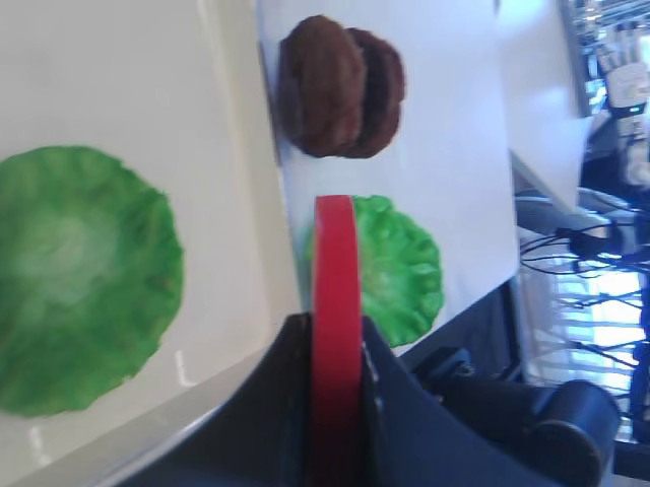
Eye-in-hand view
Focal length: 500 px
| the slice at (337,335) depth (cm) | 9.1 |
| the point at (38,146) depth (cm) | 24.7 |
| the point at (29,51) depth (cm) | 24.7 |
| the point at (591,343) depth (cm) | 328.2 |
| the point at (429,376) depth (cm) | 50.0 |
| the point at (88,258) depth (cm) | 24.3 |
